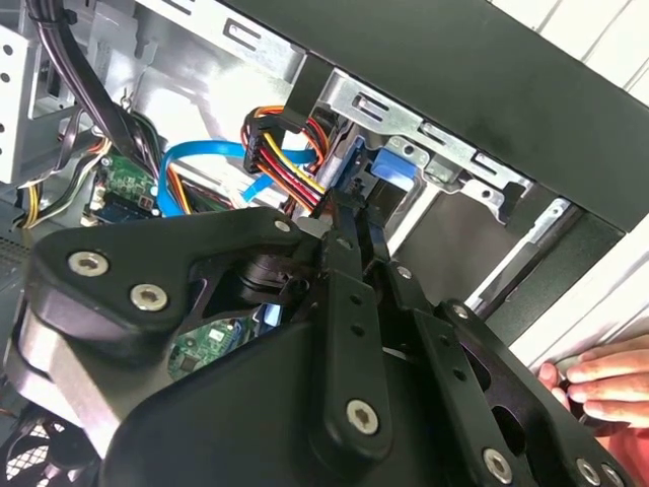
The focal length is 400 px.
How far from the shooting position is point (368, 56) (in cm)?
12.4

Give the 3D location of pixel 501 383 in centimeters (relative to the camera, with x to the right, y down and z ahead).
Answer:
(4.7, 3.8, 10.5)

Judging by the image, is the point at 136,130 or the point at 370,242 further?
the point at 136,130

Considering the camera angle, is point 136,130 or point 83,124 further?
point 83,124

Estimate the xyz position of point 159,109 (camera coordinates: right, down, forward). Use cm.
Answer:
(-12.6, -10.2, 30.9)

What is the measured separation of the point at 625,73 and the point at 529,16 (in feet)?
0.275

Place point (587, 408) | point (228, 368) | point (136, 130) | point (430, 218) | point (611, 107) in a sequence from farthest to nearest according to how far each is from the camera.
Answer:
point (587, 408), point (430, 218), point (136, 130), point (611, 107), point (228, 368)

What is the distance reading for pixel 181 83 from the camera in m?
0.299

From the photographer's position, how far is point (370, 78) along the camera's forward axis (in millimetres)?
127

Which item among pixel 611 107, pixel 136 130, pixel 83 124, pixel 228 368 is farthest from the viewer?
pixel 83 124

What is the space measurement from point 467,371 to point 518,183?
8.5cm

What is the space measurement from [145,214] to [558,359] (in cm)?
41.9

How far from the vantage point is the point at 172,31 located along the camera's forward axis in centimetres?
28.1

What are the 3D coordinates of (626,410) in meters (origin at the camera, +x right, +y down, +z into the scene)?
(0.265, 0.149, 0.347)

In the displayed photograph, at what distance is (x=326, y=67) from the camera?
0.130m

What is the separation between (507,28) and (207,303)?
0.381ft

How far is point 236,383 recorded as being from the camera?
0.227ft

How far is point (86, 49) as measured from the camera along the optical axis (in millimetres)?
235

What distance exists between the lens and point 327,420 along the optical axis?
6.2 centimetres

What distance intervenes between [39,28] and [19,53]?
0.099ft

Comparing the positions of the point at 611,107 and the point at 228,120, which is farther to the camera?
the point at 228,120

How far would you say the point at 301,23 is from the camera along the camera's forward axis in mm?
121

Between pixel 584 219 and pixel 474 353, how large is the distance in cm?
7.4
